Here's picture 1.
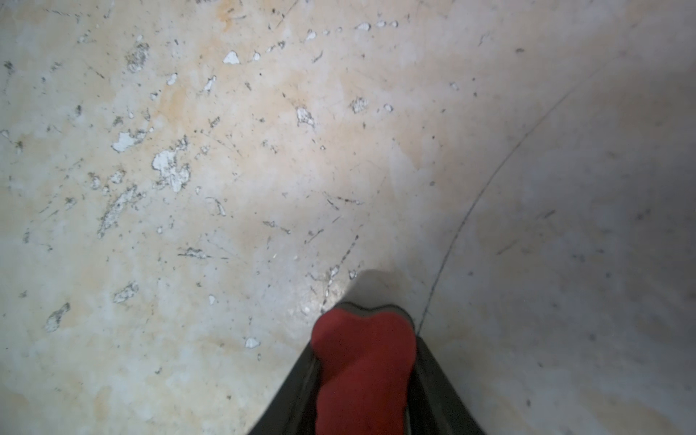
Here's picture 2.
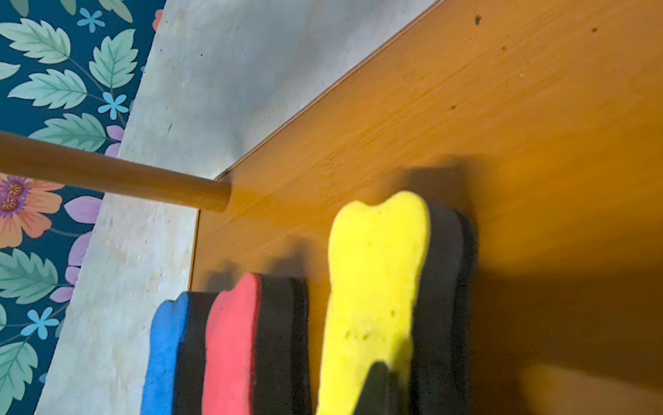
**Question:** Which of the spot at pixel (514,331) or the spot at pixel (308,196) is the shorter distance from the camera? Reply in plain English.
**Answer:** The spot at pixel (514,331) is in front.

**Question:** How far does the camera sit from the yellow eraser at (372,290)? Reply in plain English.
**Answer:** The camera is 4.0 in from the yellow eraser at (372,290).

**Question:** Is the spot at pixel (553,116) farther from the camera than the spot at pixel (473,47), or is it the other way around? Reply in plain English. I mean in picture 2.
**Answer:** The spot at pixel (473,47), I'd say.

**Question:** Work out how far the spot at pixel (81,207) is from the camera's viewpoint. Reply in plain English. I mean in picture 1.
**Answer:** About 5.2 in.

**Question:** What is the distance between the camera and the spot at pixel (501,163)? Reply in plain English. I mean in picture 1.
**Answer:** 3.4 in from the camera.

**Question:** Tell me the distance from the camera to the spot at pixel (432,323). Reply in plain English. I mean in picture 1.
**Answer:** 3.6 in.

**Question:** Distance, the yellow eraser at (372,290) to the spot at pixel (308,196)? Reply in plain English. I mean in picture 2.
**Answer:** It's about 3.2 in.

